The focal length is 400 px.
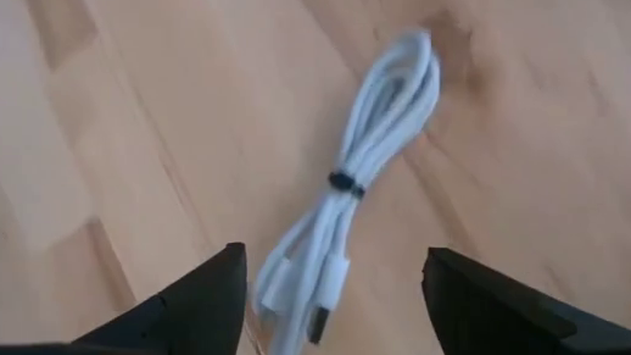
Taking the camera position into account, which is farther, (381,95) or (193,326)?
(381,95)

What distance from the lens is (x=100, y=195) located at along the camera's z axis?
0.17 meters

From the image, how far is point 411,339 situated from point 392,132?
7.2cm

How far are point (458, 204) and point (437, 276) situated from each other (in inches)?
1.83

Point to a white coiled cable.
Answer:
[362,178]

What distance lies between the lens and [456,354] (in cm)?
8.6

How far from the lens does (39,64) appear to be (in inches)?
6.87

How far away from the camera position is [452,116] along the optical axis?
0.444ft

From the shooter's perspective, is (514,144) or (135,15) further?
(135,15)

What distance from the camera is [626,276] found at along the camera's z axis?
123 millimetres

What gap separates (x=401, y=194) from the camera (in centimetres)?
13.8

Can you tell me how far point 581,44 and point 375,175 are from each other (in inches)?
2.97

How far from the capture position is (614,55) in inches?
4.93

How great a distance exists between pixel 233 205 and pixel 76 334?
9.6cm

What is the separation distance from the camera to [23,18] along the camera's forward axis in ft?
0.58

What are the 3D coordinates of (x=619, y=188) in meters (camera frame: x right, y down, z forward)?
(0.093, 0.003, 0.124)

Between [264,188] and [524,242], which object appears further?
[264,188]

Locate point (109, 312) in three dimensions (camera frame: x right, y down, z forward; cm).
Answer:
(-8.9, 5.8, 16.4)
